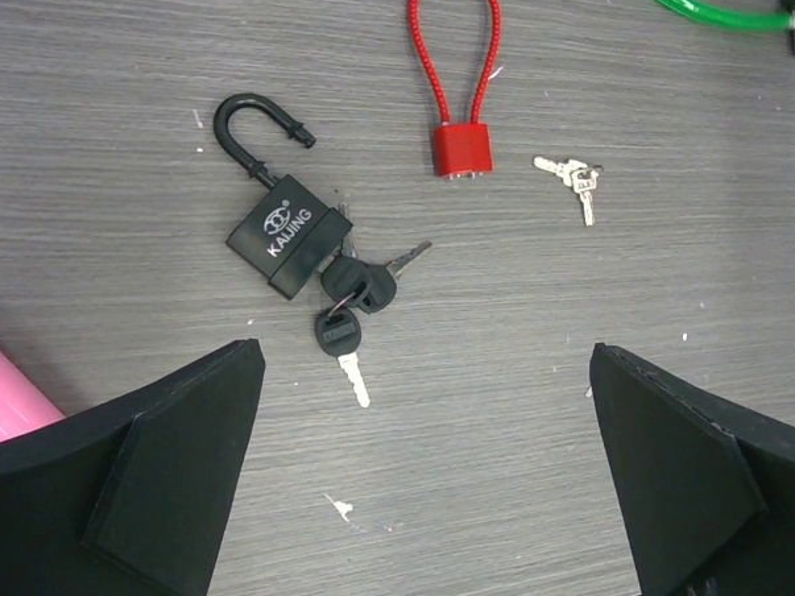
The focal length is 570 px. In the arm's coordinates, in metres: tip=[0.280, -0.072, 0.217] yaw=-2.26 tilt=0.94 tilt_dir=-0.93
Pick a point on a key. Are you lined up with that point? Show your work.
Key: at (335, 322)
Where the gripper would land, going straight down: (321, 320)
Error right in the picture ≈ 0.008 m
Error up in the picture ≈ -0.001 m
Picture right, in the arm's axes = (cos(yaw), sin(yaw)) = (cos(-2.26), sin(-2.26)) = (-0.636, -0.772)
Picture up, in the arm's axes = (-sin(yaw), cos(yaw)) = (0.772, -0.636)
Move = error right × picture right + error up × picture up = 0.008 × (-0.636, -0.772) + (-0.001) × (0.772, -0.636) = (-0.006, -0.006) m
Target = tip + move = (0.280, -0.072) + (-0.006, -0.006) = (0.274, -0.078) m
Length of the move = √((-0.006)² + (-0.006)²) = 0.008 m
Lined up (within 0.02 m)? 0.008 < 0.02, so yes
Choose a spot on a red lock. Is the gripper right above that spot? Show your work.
Red lock: at (460, 140)
Where the gripper would land, going straight down: (321, 320)
Error right in the picture ≈ 0.082 m
Error up in the picture ≈ 0.111 m
Picture right, in the arm's axes = (cos(yaw), sin(yaw)) = (cos(-2.26), sin(-2.26)) = (-0.636, -0.772)
Picture up, in the arm's axes = (-sin(yaw), cos(yaw)) = (0.772, -0.636)
Move = error right × picture right + error up × picture up = 0.082 × (-0.636, -0.772) + 0.111 × (0.772, -0.636) = (0.034, -0.134) m
Target = tip + move = (0.280, -0.072) + (0.034, -0.134) = (0.314, -0.206) m
Length of the move = √(0.034² + (-0.134)²) = 0.138 m
Lined up (within 0.02 m)? 0.138 ≥ 0.02, so no
